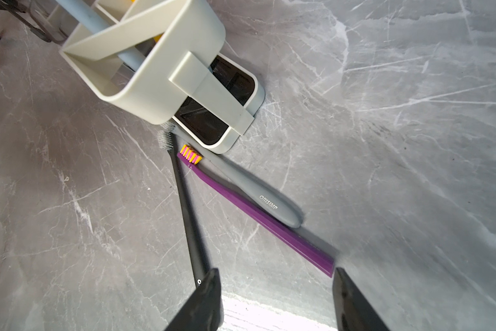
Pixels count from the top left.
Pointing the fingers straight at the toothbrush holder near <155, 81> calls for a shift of 7.1 centimeters left and 6.8 centimeters up.
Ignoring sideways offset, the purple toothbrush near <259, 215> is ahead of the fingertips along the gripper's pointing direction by 8.3 centimeters.
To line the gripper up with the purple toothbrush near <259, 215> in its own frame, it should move 1.6 centimeters left and 3.8 centimeters down.
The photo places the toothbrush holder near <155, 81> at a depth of 12.5 centimeters.
